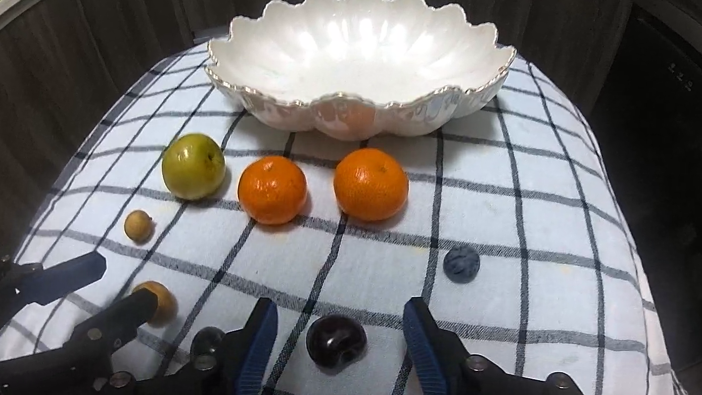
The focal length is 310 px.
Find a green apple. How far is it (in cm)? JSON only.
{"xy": [194, 172], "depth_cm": 18.6}
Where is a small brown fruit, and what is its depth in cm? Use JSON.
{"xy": [139, 226], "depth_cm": 18.4}
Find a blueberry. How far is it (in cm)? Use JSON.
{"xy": [460, 264], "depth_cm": 16.1}
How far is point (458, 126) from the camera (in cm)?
24.5
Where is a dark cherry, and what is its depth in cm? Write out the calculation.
Position in the image: (335, 342)
Edges: (309, 357), (361, 324)
Apparent size = √((361 - 309)² + (357 - 324)²) = 62 px
Real size ≈ 2.9 cm
Distance from the camera = focal length · real size / apparent size = 310 · 2.9 / 62 = 14.5 cm
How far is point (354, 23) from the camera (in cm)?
32.7
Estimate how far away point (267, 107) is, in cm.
18.3
